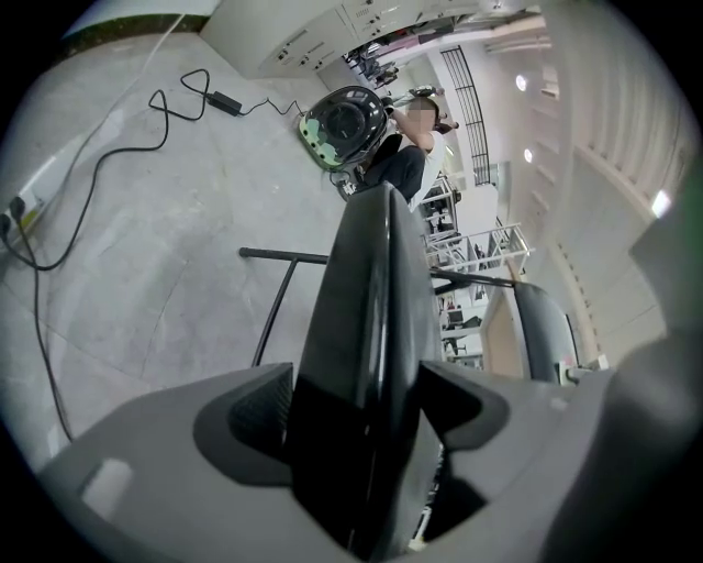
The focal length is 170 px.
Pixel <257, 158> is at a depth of 46.0 centimetres.
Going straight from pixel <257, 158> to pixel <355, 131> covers 44.4 centimetres.
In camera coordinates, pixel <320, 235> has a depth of 70.8 centimetres.
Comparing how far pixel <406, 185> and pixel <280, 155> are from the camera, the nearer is pixel <280, 155>.
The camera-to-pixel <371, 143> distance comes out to 72.4 centimetres.
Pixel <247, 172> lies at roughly 43.0 centimetres from the camera.
